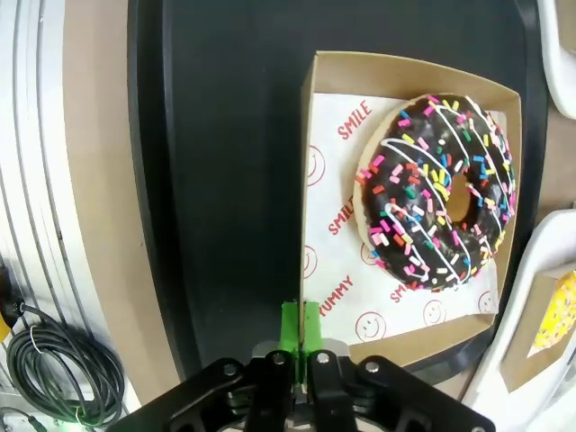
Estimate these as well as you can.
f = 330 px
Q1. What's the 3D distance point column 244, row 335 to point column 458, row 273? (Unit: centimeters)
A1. 12.4

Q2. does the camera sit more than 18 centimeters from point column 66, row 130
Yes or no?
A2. No.

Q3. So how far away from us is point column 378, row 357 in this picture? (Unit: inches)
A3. 3.8

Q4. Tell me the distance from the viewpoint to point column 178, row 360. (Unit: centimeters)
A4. 16.9

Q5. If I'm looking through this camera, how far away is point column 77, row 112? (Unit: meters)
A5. 0.125

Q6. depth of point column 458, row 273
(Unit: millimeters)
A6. 129

